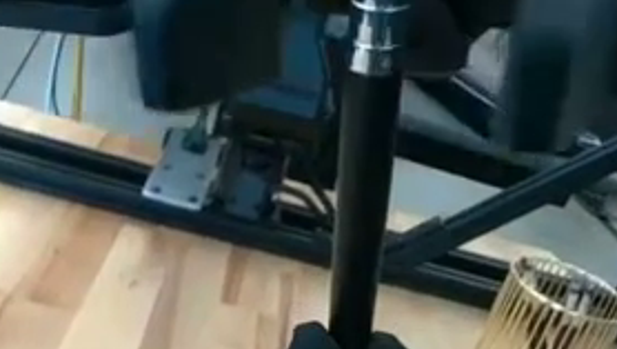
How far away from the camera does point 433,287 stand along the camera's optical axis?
2.004 ft

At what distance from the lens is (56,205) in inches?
22.17

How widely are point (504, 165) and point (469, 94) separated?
4.62 inches

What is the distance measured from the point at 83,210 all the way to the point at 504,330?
33.2 centimetres

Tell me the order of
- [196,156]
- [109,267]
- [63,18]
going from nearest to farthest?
[63,18]
[109,267]
[196,156]

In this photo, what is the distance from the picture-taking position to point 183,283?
51.3 centimetres

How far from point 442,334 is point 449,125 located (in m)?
0.425

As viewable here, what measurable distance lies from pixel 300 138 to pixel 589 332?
10.26 inches

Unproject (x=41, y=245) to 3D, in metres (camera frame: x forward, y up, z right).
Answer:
(0.502, -0.050, -0.190)

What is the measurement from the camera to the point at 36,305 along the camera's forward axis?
0.437 metres

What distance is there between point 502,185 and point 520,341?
0.486 metres

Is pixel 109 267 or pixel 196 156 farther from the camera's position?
pixel 196 156

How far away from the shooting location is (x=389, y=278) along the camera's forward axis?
606 millimetres

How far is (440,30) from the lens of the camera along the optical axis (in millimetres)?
148

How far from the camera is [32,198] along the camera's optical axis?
1.845 ft

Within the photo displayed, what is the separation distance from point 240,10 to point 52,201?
0.526 m

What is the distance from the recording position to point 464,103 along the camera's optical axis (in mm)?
970

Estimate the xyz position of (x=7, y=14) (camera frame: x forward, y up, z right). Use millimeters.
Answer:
(149, 33, -62)

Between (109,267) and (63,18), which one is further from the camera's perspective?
(109,267)

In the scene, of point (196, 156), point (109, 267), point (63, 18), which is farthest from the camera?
point (196, 156)

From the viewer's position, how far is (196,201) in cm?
59.4

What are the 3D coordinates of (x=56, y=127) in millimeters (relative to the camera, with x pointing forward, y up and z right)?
(683, 44, -240)
